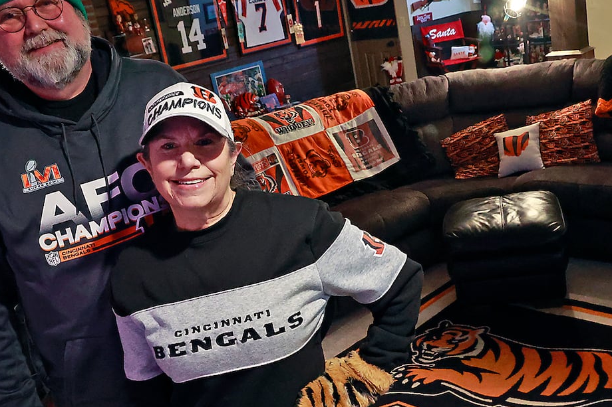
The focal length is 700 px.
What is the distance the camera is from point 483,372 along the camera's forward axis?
9.63ft

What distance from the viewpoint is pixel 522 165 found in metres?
4.05

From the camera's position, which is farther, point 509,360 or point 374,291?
point 509,360

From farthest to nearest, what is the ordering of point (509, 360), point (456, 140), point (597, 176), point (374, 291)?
point (456, 140) → point (597, 176) → point (509, 360) → point (374, 291)

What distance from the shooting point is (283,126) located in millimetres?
4283

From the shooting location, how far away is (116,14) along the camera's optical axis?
243 inches

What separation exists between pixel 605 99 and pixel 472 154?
0.83m

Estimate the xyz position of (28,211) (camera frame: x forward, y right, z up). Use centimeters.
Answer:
(147, -56, -2)

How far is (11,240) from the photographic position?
148 centimetres

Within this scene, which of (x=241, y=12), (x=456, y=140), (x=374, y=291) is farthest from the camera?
(x=241, y=12)

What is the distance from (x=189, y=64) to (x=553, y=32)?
11.2 ft

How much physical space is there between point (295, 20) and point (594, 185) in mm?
4953

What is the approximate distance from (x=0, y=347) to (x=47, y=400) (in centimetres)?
154

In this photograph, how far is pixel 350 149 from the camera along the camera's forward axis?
14.3ft

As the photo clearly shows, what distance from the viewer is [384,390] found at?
133 centimetres

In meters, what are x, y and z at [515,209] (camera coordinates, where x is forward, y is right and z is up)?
(3.37, 1.03, -0.03)

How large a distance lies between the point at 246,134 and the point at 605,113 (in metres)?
2.08

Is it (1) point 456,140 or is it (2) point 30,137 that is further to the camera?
(1) point 456,140

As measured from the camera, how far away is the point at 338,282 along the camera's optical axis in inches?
50.8

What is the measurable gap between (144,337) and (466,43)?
7.64m

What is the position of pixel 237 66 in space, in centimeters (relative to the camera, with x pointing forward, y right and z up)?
(728, -69, 140)

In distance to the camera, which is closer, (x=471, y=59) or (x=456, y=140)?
(x=456, y=140)

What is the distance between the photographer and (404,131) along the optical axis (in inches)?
176
